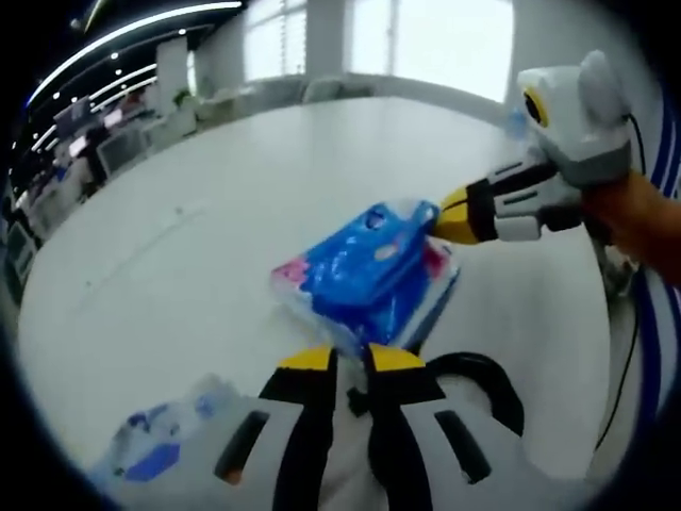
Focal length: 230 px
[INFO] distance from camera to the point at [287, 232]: 0.232 m
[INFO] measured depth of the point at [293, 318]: 0.162 m
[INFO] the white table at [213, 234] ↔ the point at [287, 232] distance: 0.092 m
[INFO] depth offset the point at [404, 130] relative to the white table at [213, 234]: 0.349 m
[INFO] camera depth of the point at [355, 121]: 0.618 m
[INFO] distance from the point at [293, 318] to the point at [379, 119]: 0.715 m
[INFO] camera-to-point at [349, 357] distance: 0.135 m
